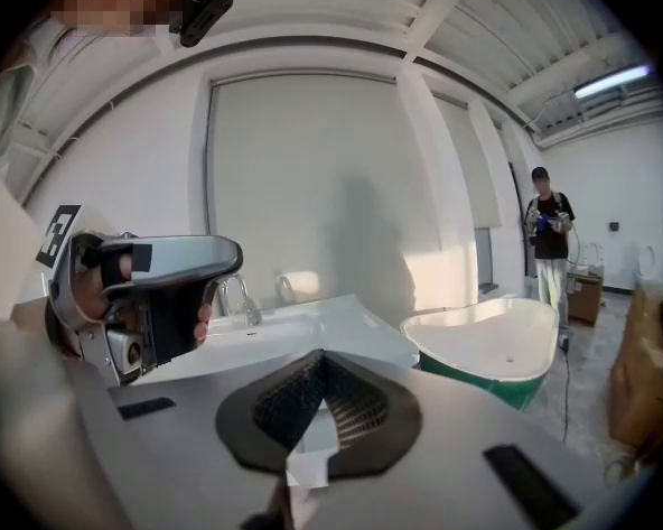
1. Check: the spot at pixel <302, 251> nearer than 20 inches to camera?
no
2. Work out how far the spot at pixel <338, 226> is from the camera's viewpoint. A rough figure will do. Tell me briefly.
Roughly 37 inches from the viewpoint.
3. Which is closer: the spot at pixel <473, 179>, the spot at pixel <326, 206>? Tell me briefly.
Going with the spot at pixel <326, 206>.
